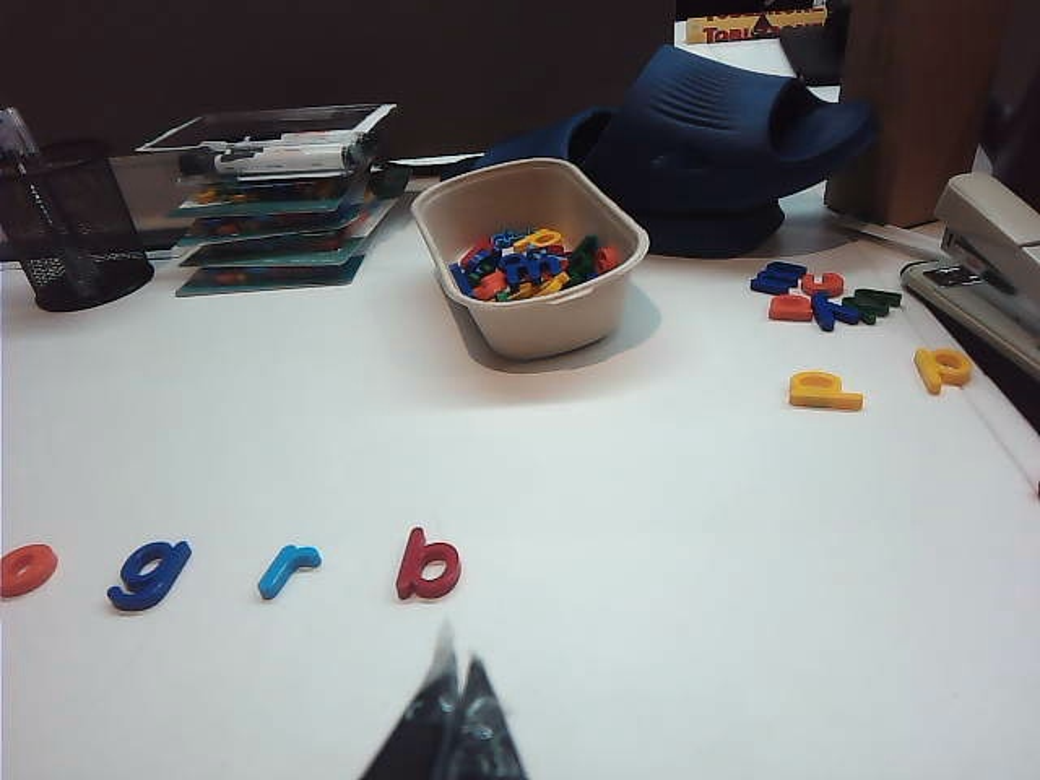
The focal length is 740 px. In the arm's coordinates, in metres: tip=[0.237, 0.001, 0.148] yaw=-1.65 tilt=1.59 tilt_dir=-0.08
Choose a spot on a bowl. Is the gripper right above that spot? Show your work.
Bowl: pixel (528, 260)
Where the gripper would land: below the picture
Error right in the picture ≈ -0.010 m
Error up in the picture ≈ 0.376 m
Picture right, in the arm's axes = (cos(yaw), sin(yaw)) = (cos(-1.65), sin(-1.65)) = (-0.079, -0.997)
Picture up, in the arm's axes = (-sin(yaw), cos(yaw)) = (0.997, -0.079)
Move = error right * picture right + error up * picture up = -0.010 * (-0.079, -0.997) + 0.376 * (0.997, -0.079) = (0.376, -0.020) m
Target = tip + move = (0.237, 0.001) + (0.376, -0.020) = (0.613, -0.019) m
Distance to move = sqrt(0.376^2 + (-0.020)^2) = 0.377 m
Lined up (within 0.02 m)? 0.377 >= 0.02, so no
